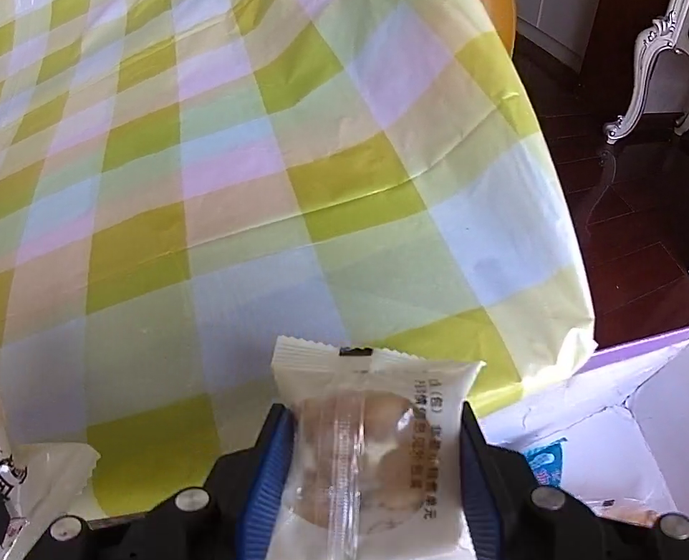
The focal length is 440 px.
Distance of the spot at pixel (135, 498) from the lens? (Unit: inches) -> 5.4 in.
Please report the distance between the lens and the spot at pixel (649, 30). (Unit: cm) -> 88.7 cm.
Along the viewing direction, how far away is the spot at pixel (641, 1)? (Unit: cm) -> 94.7 cm.
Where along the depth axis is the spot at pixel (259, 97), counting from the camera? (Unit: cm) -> 27.1 cm.
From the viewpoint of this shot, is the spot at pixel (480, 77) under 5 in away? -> No.
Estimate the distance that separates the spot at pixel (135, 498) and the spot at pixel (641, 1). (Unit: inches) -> 63.5 in.
